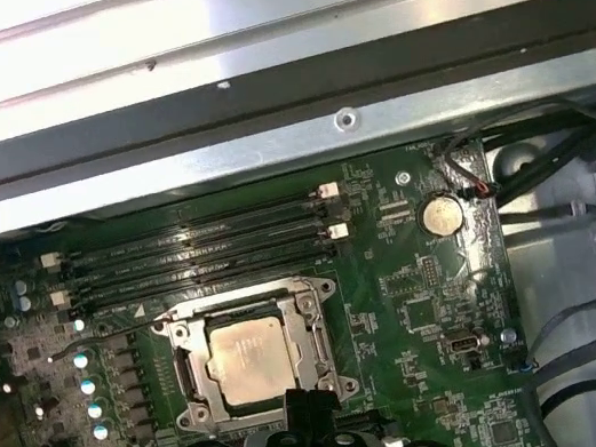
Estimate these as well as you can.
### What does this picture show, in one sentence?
It shows the inside of a computer from above, with a green board fitted in a metal case and a black gripper reaching in at the bottom.

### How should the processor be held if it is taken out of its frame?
Gently, by its edges.

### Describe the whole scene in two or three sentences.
A green circuit board sits inside a metal chassis, with a square metal-topped processor held in a silver frame near the bottom centre. Long dark memory slots with pale end clips lie above it, and a round coin-shaped battery is to the upper right. Dark cables run along the right side, and the dark tip of a gripper shows at the bottom edge.

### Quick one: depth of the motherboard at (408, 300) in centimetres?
24.5

